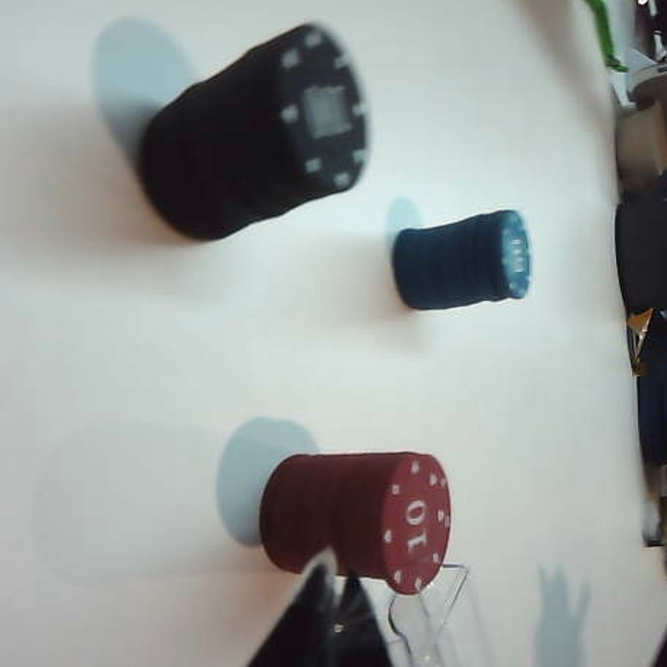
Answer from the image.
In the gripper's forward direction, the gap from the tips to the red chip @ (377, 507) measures 7.7 cm.
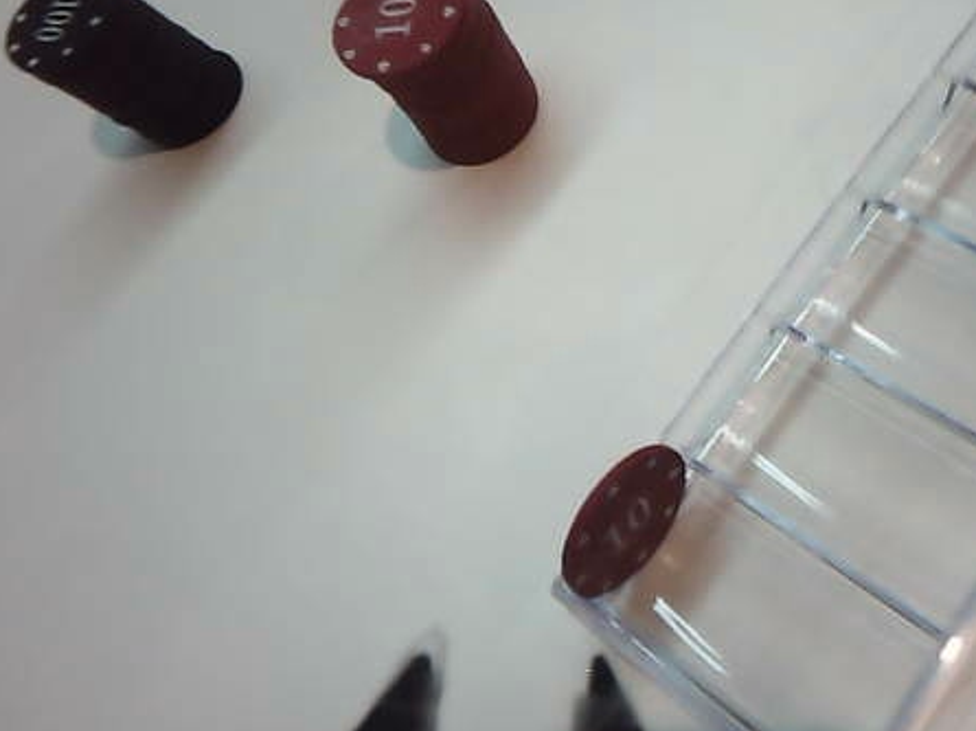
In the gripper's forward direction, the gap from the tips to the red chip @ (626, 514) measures 10.4 cm.
